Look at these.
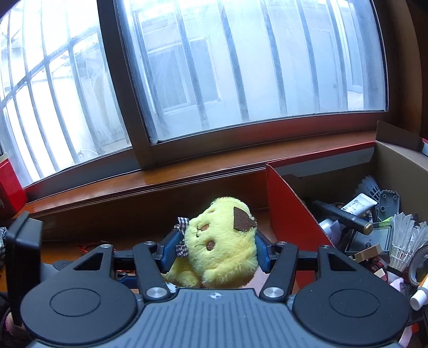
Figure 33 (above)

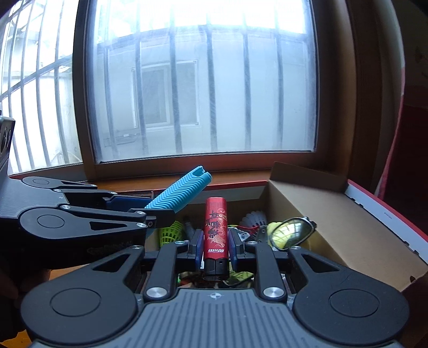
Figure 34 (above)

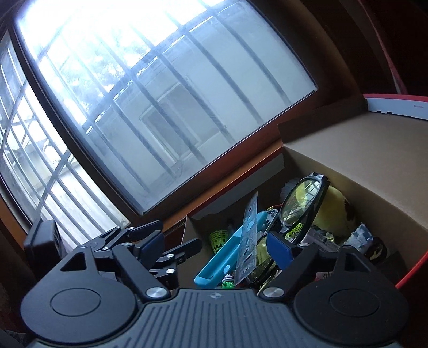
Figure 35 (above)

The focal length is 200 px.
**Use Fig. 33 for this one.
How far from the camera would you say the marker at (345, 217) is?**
21.5cm.

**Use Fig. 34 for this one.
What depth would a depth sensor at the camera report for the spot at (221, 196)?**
40.3cm.

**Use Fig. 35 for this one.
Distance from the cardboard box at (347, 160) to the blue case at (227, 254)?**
19.5cm.

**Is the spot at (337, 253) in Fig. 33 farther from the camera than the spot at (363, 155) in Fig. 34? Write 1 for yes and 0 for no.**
0

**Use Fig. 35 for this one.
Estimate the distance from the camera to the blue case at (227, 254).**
25.5cm.

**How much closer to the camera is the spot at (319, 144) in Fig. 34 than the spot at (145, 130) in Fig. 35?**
10.7cm.

